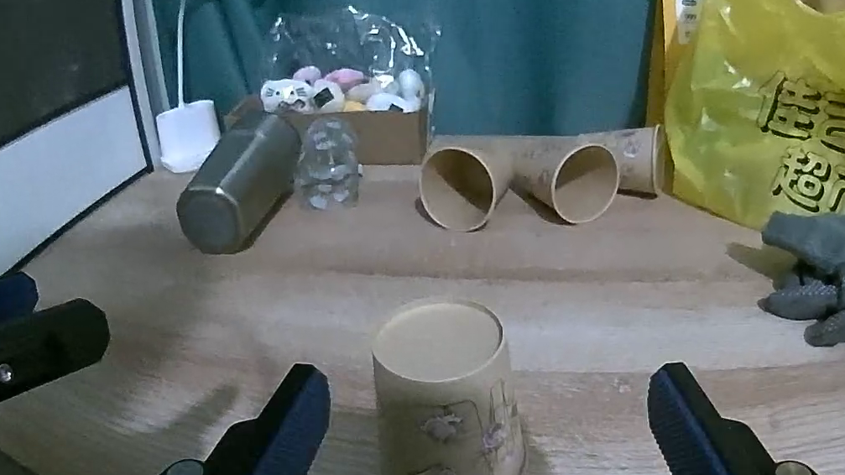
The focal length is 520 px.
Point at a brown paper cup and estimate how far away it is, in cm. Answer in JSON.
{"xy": [451, 425], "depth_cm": 18.2}
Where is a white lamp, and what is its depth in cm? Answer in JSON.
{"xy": [190, 129], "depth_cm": 60.9}
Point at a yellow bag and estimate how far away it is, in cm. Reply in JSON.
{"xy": [791, 107], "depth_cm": 40.4}
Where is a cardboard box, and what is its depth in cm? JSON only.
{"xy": [386, 137], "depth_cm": 57.0}
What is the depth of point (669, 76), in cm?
52.9
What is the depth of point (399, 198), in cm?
50.6
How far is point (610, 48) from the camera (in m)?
0.60
